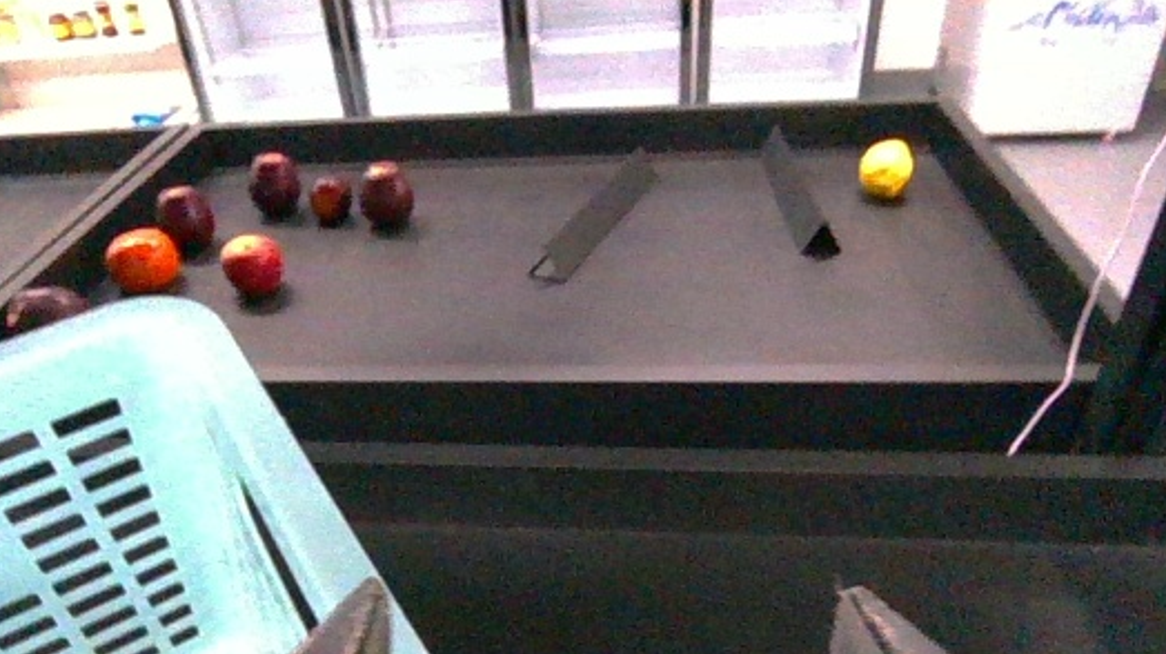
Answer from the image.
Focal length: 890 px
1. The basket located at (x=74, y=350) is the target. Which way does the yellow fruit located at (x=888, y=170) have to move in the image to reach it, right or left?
Left
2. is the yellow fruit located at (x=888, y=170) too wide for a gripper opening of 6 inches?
No
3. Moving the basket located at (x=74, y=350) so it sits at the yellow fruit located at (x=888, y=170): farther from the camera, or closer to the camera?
Farther
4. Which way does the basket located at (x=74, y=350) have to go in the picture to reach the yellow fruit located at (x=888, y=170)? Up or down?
Up
